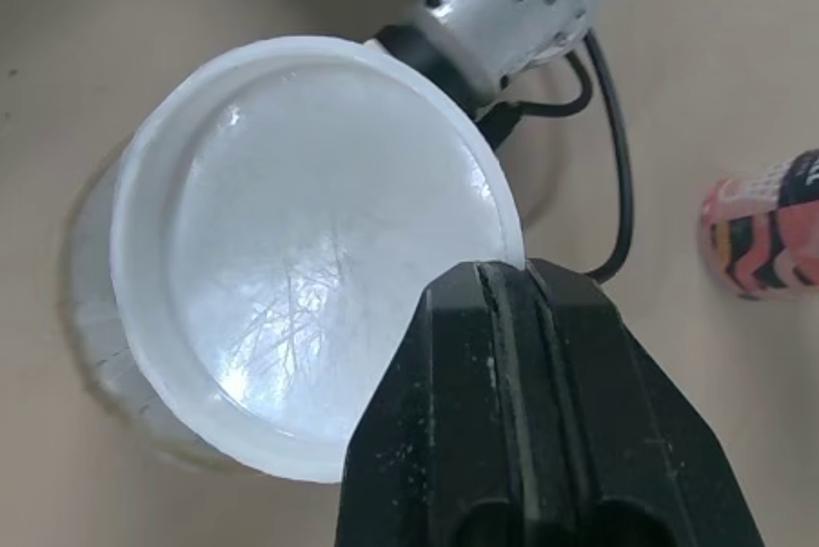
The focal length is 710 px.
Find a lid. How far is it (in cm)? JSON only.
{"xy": [305, 182], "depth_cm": 11.5}
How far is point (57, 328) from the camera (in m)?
0.243
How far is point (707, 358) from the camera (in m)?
0.350
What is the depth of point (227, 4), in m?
0.284
